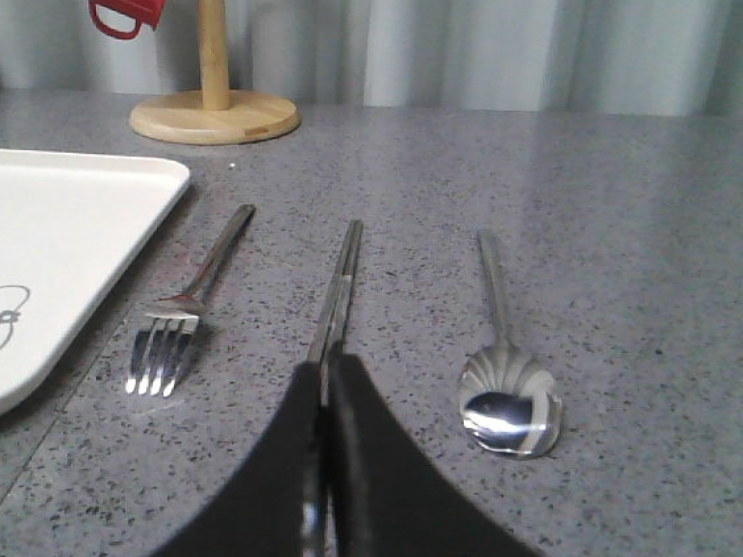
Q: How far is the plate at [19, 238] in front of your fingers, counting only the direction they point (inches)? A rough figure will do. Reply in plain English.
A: Along where the gripper points, the separation between its tips and the plate at [19, 238] is 9in.
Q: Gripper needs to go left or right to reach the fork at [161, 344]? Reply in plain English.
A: In the photo, the fork at [161, 344] is found to the left of the gripper.
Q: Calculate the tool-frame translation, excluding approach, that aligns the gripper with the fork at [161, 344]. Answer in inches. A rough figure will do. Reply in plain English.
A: To line the gripper up with the fork at [161, 344] in its own frame, it should move 3in left and 3in down.
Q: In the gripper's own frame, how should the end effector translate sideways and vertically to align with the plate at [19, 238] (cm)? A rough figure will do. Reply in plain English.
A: To center the plate at [19, 238] on the tool axis, the gripper moves 17cm left and 6cm down.
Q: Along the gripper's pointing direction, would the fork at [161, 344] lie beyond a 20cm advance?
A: no
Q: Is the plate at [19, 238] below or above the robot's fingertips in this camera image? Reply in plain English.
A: The plate at [19, 238] appears above the robot's fingertips in the camera image.
